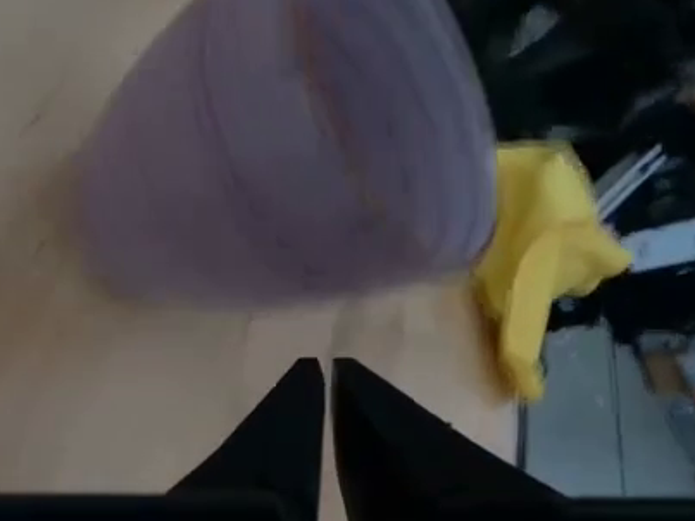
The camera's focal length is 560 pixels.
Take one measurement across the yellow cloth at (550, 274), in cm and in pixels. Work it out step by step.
Physical size ≈ 18.5 cm
Opposite edges: (527, 399), (573, 154)
Size in the image = √((573 - 527)² + (399 - 154)²) = 249 px
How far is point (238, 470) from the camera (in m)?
0.062
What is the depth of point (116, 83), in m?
0.193
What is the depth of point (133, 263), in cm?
16.4
